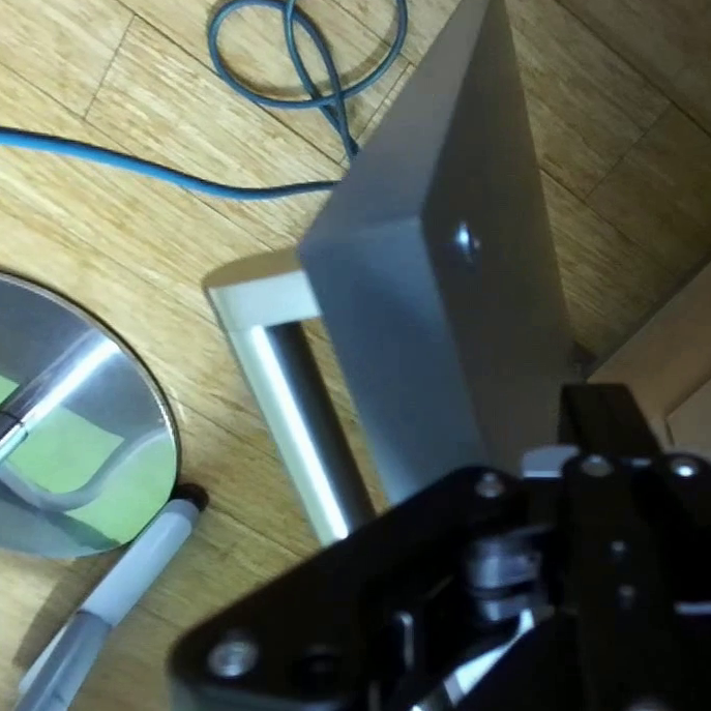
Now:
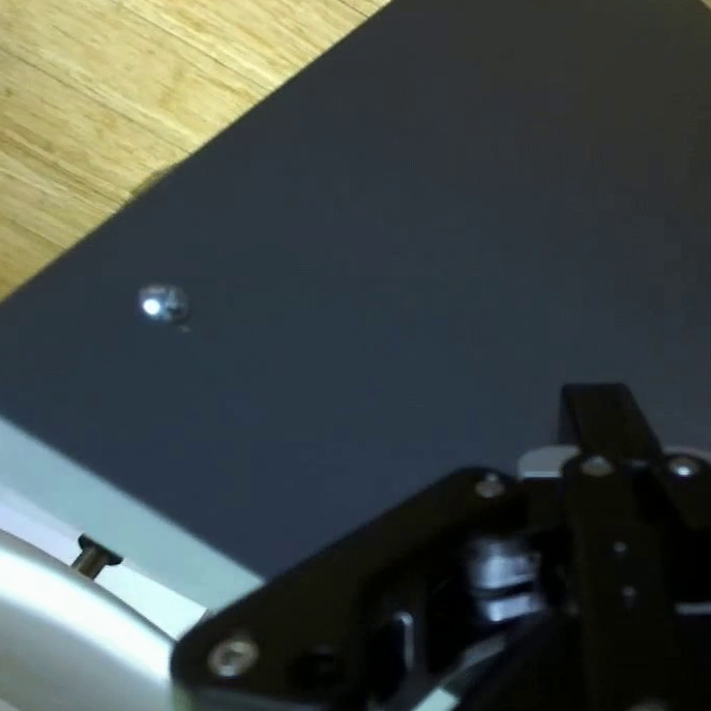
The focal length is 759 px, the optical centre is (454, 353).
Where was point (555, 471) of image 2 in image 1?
on the gripper
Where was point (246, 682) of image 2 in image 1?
on the gripper
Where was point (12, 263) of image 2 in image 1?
out of view
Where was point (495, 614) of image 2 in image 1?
moved
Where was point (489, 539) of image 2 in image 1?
on the gripper
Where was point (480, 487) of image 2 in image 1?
on the gripper
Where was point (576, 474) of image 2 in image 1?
on the gripper
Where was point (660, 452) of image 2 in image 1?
on the gripper
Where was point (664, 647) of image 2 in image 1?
on the gripper
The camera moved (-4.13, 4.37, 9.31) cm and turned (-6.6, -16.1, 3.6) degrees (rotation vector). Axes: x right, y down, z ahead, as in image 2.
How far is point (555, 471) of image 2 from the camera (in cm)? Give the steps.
Same point in image 1: it moves with the camera, so can't triangulate
Estimated depth ~ 13.4 cm
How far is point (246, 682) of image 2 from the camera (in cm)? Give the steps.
Same point in image 1: it moves with the camera, so can't triangulate
Estimated depth ~ 8.2 cm
